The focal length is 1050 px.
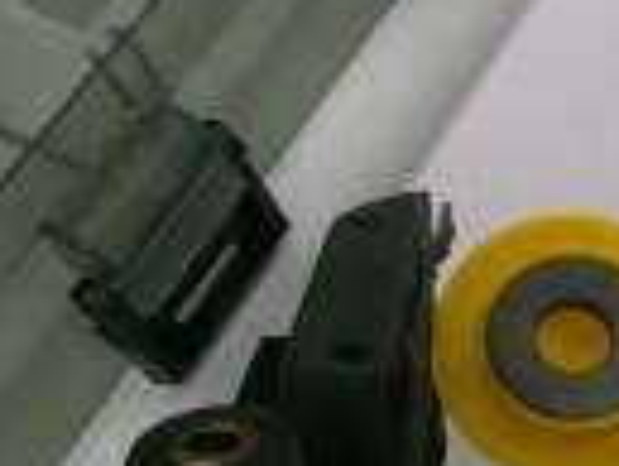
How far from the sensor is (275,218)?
0.14 metres

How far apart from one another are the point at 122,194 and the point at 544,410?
0.187 feet

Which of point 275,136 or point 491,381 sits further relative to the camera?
point 275,136

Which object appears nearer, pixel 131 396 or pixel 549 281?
pixel 549 281

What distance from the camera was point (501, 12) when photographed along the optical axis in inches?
6.45

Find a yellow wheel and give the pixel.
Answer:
[578, 348]

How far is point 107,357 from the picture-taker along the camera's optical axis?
142 millimetres

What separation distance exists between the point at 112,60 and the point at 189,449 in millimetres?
58

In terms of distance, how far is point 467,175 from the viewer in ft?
0.49

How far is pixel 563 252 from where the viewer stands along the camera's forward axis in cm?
9.4

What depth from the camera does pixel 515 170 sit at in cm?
14.8

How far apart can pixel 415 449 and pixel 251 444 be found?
16 mm

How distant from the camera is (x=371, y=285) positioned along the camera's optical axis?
0.286 feet

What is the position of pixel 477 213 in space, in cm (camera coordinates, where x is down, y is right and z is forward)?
(-0.3, 2.4, 14.6)

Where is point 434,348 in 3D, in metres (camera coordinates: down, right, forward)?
(0.010, 0.011, 0.093)

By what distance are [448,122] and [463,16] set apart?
0.067ft

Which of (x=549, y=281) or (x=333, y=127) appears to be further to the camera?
(x=333, y=127)

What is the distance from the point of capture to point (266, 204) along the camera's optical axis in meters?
0.14
